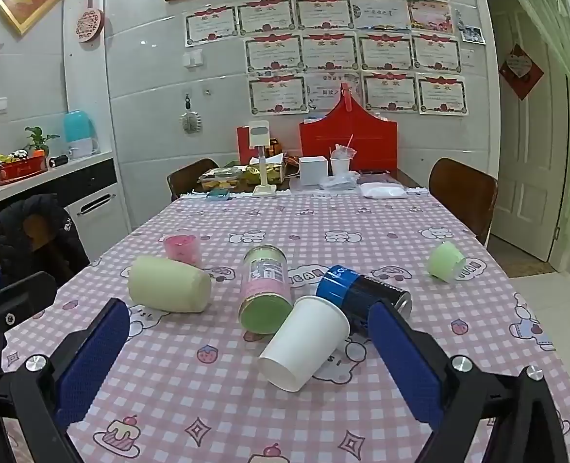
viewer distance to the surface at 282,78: 129 centimetres
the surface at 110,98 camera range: 139 centimetres
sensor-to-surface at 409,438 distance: 21 centimetres
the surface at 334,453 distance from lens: 21 centimetres
